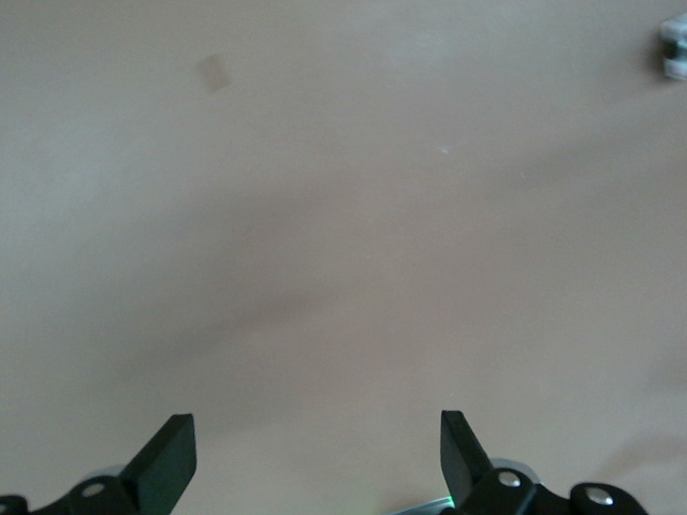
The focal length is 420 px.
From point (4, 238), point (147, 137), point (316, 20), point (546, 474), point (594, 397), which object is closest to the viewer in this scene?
point (316, 20)

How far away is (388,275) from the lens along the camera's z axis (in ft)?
1.59

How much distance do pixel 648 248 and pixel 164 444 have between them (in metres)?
0.55

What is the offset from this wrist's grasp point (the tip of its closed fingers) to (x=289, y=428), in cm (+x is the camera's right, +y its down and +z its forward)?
(-6.7, 16.1, 39.2)

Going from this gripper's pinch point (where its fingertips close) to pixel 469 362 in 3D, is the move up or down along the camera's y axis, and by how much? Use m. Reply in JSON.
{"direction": "down", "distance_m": 0.066}

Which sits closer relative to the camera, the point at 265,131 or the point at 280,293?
the point at 265,131

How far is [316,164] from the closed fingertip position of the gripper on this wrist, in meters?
0.32

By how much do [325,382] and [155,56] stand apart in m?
0.41

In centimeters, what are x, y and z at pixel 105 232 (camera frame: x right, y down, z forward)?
(-26.3, -3.3, 45.1)

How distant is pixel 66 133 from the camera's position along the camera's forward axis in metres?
0.41

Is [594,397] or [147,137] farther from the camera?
[594,397]

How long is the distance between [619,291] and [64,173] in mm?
644

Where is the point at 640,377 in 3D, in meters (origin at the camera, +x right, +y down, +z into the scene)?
(0.394, 0.155, 0.553)

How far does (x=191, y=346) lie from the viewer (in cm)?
50.5

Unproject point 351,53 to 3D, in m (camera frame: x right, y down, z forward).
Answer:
(0.005, -0.202, 0.399)

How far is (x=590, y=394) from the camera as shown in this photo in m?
0.56

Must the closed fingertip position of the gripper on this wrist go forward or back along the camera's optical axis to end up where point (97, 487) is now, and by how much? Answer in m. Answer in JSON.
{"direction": "back", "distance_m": 0.061}

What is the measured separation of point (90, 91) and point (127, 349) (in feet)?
0.95

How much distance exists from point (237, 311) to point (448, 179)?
0.929 feet

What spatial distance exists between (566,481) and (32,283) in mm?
763

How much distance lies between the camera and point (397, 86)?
412 mm

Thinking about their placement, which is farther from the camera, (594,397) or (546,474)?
(546,474)

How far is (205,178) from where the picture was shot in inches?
17.13

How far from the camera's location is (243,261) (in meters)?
0.47

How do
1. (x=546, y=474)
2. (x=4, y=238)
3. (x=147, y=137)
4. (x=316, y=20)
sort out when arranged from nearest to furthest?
(x=316, y=20)
(x=147, y=137)
(x=4, y=238)
(x=546, y=474)

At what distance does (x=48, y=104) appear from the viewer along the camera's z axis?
40.3cm

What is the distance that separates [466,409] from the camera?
0.56m
